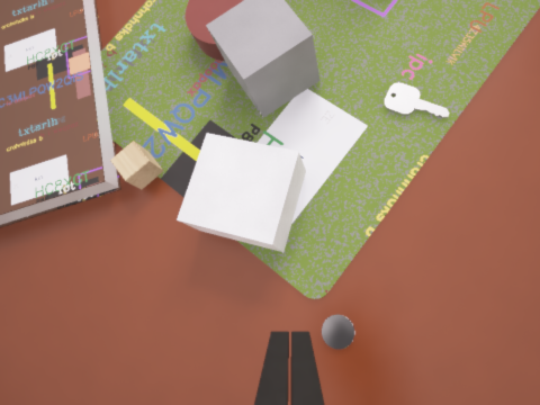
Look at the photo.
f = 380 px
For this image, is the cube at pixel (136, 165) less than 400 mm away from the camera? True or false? True
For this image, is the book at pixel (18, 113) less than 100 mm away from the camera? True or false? False
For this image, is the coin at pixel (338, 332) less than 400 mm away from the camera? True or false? True
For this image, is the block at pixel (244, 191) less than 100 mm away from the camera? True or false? False
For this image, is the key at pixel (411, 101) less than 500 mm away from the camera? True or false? True
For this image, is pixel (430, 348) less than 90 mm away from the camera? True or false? False
